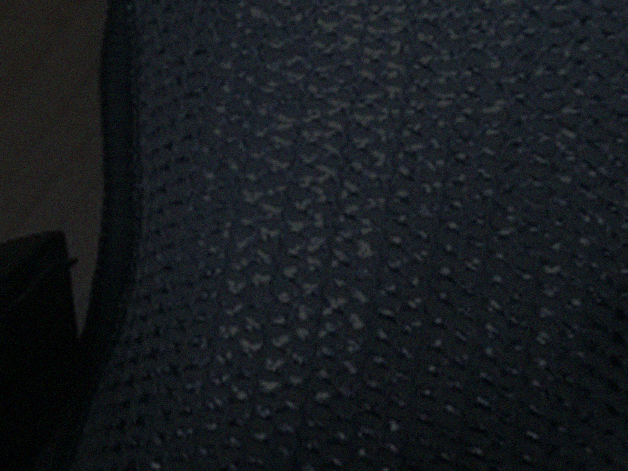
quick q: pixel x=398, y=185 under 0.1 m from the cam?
yep
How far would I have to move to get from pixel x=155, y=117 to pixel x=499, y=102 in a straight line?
0.044 m
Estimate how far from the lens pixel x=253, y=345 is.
0.078 m
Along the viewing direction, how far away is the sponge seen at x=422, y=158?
0.079 m
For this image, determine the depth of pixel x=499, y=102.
0.079 m
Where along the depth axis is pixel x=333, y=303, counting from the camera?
0.078 m
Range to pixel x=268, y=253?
0.079 m
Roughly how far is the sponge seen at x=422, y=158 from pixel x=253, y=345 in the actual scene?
0.031 m
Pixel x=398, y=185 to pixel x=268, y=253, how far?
0.018 m
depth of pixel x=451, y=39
0.080 m
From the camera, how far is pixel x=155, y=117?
0.083 m
